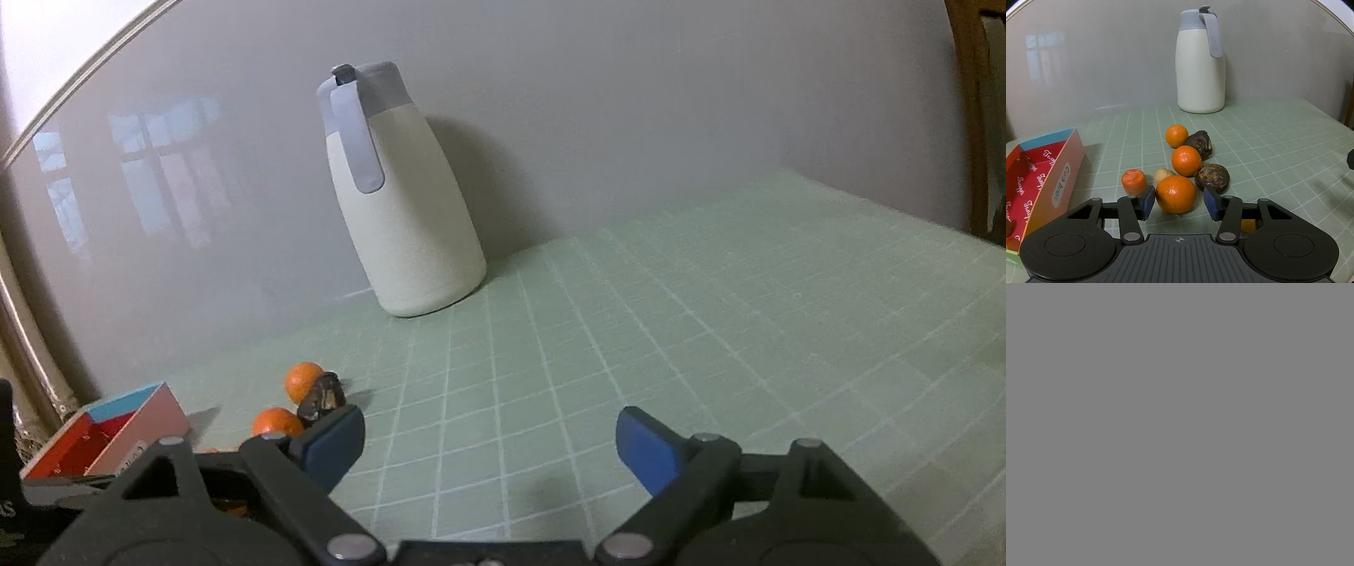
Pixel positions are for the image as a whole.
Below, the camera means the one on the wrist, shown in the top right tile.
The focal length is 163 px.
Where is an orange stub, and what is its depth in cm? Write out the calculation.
Position in the image: (1134, 182)
Opposite edges: (1122, 186), (1146, 178)
Apparent size = √((1146 − 1122)² + (186 − 178)²) = 25 px
Physical size ≈ 3.0 cm
Depth = focal length × physical size / apparent size = 163 × 3.0 / 25 = 19.6 cm
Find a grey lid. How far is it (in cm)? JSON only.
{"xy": [1192, 20], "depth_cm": 27.8}
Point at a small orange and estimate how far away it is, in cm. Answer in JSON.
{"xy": [1247, 225], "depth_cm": 12.6}
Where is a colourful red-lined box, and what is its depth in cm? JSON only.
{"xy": [1061, 174], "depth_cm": 17.1}
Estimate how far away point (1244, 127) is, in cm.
32.7
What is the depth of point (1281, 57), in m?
0.448
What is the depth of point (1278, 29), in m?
0.386
